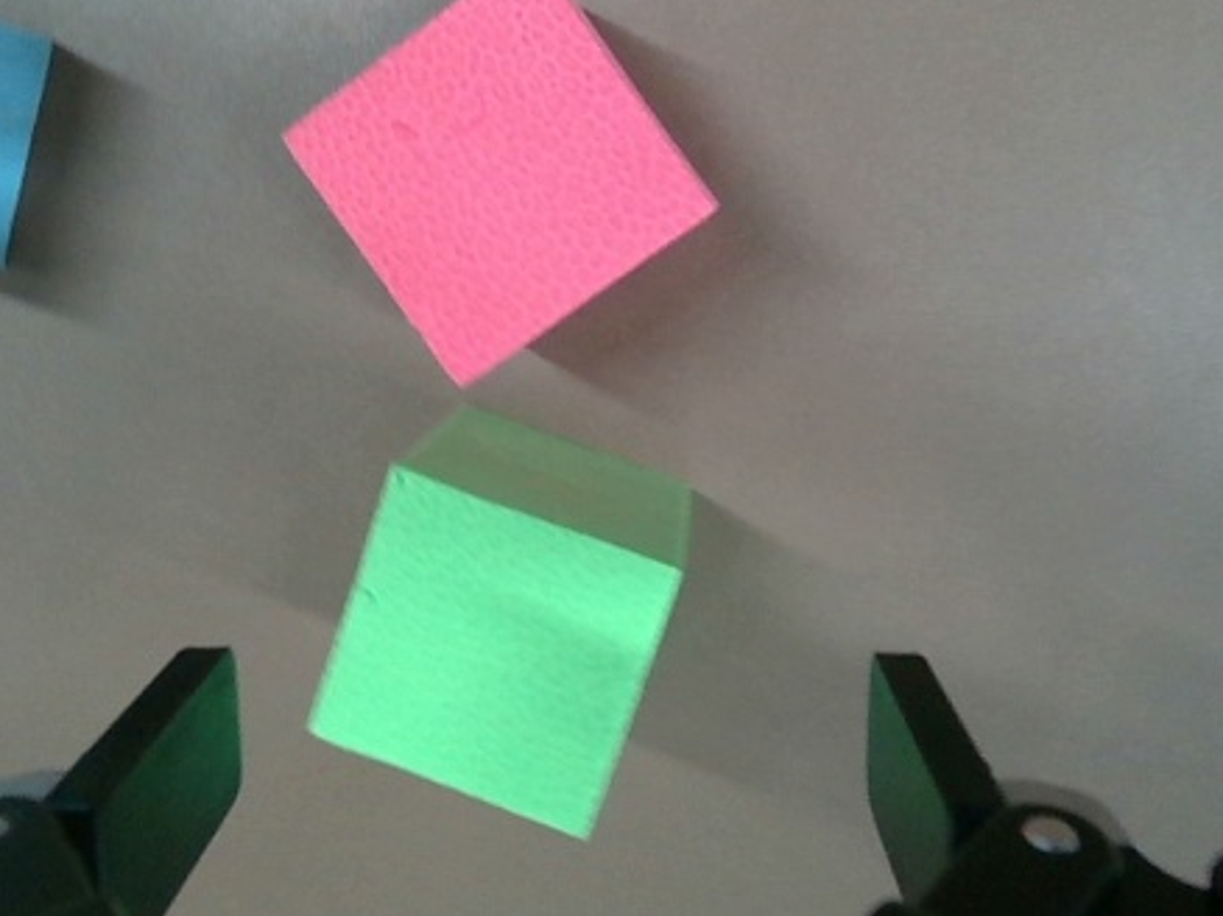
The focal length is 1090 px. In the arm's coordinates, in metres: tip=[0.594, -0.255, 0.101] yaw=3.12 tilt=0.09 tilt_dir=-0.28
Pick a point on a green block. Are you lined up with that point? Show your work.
Green block: at (503, 626)
Spot straight below the gripper: (588, 613)
Gap right in the image ≈ -0.017 m
Gap up in the image ≈ -0.002 m
Image right, in the arm's axes = (cos(yaw), sin(yaw)) = (cos(3.12), sin(3.12)) = (-1.000, 0.022)
Image up, in the arm's axes = (-sin(yaw), cos(yaw)) = (-0.022, -1.000)
Move = gap right × image right + gap up × image up = -0.017 × (-1.000, 0.022) + (-0.002) × (-0.022, -1.000) = (0.017, 0.002) m
New position = tip + move = (0.594, -0.255) + (0.017, 0.002) = (0.611, -0.253) m
Length of the move = √(0.017² + 0.002²) = 0.017 m
Lined up (within 0.02 m)? 0.017 < 0.02, so yes
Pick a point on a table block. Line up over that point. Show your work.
Table block: at (495, 166)
Spot straight below the gripper: (588, 613)
Gap right in the image ≈ -0.015 m
Gap up in the image ≈ 0.086 m
Image right, in the arm's axes = (cos(yaw), sin(yaw)) = (cos(3.12), sin(3.12)) = (-1.000, 0.022)
Image up, in the arm's axes = (-sin(yaw), cos(yaw)) = (-0.022, -1.000)
Move = gap right × image right + gap up × image up = -0.015 × (-1.000, 0.022) + 0.086 × (-0.022, -1.000) = (0.013, -0.086) m
New position = tip + move = (0.594, -0.255) + (0.013, -0.086) = (0.607, -0.341) m
Length of the move = √(0.013² + (-0.086)²) = 0.087 m
Lined up before moving (within 0.02 m)? 0.087 ≥ 0.02, so no
